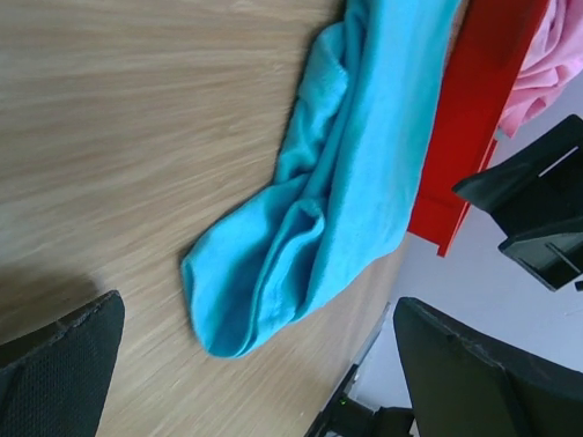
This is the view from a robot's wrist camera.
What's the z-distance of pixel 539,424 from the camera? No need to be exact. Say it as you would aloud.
Seven centimetres.
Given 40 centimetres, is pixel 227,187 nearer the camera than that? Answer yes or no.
Yes.
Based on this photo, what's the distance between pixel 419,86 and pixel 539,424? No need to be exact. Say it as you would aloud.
Twenty-nine centimetres.
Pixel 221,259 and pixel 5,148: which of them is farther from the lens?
Pixel 221,259.
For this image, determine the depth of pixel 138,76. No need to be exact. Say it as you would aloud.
Thirteen centimetres.
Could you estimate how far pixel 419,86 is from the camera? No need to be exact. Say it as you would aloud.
Thirty-three centimetres.
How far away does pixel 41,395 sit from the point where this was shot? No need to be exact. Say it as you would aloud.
Nine centimetres.
